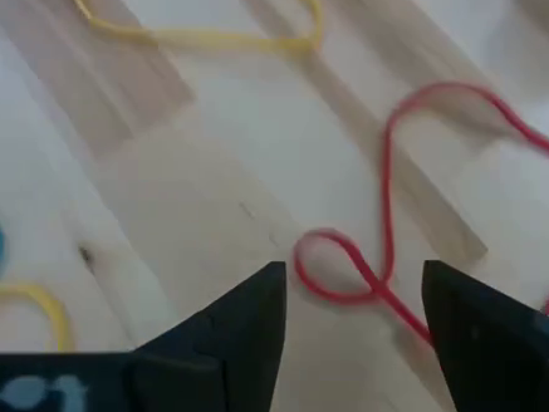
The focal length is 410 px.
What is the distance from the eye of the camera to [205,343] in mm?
65

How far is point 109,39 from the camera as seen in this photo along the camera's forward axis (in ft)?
0.485

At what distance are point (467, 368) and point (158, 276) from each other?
88 mm

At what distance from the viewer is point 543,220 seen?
123 mm

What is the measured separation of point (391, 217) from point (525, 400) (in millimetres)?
72

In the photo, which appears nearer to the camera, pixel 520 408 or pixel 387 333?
pixel 520 408

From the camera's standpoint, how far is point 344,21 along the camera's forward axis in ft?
0.480

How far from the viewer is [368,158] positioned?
13.2cm

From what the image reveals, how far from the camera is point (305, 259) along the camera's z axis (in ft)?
0.407

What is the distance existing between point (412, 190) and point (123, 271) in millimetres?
92

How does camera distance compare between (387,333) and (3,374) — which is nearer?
(3,374)

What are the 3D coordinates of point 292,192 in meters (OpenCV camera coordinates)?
(0.006, -0.004, 0.130)

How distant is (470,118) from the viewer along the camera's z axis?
134 mm

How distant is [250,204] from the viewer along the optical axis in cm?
12.9

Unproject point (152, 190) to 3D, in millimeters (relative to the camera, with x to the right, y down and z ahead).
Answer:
(-37, -5, 132)

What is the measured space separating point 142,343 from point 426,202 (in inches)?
3.75

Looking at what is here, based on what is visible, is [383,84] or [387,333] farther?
[383,84]
